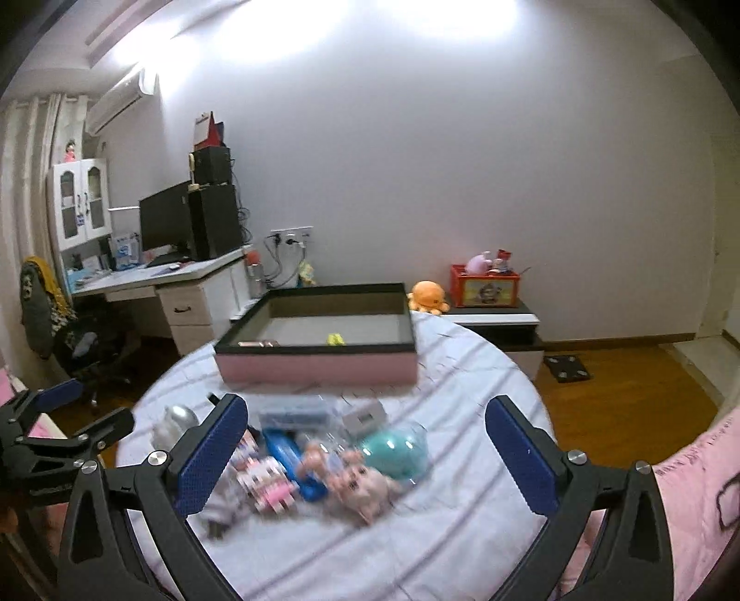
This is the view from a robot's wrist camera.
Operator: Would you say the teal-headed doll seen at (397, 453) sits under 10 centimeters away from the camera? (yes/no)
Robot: No.
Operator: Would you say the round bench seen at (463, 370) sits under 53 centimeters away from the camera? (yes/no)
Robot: Yes.
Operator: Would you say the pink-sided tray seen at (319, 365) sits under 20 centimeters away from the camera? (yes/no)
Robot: No.
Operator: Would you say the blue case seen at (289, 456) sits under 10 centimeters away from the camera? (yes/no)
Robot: No.
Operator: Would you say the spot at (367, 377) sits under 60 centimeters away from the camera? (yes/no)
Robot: Yes.
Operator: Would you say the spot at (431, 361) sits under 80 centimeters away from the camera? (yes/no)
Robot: Yes.
